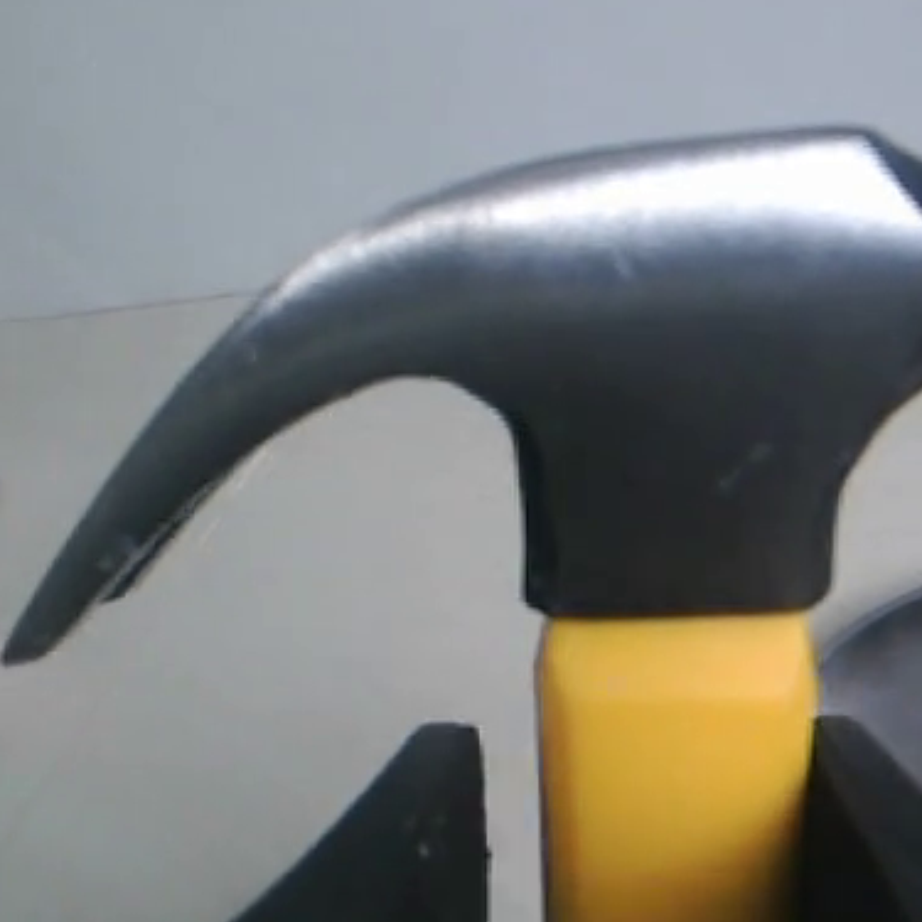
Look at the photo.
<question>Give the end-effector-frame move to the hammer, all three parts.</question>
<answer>The fingertips need to go 3 millimetres to the right, 54 millimetres up and 18 millimetres back.</answer>
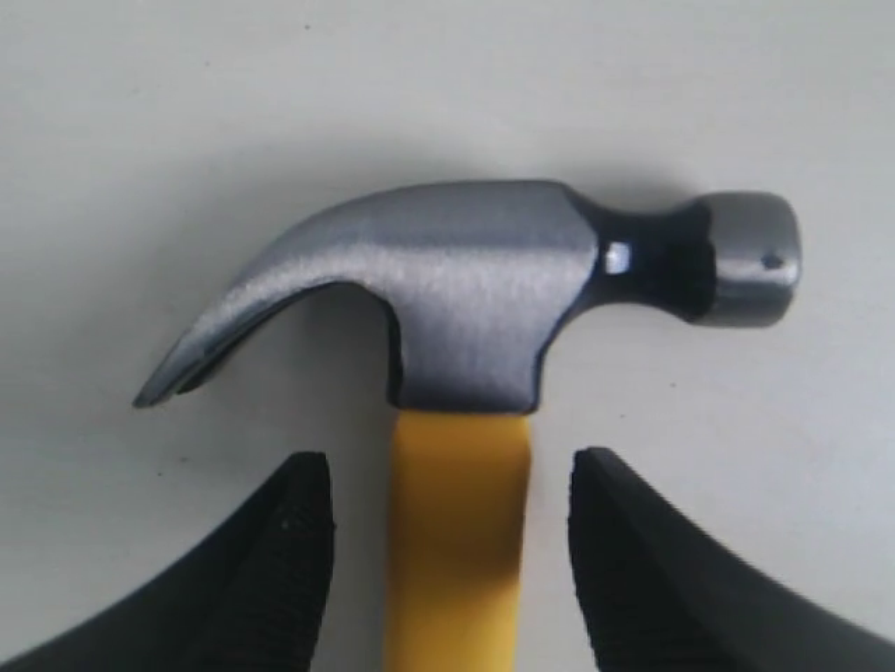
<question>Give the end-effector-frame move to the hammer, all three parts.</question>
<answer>The fingertips need to go 4 millimetres to the right, 43 millimetres up and 1 millimetre back.</answer>
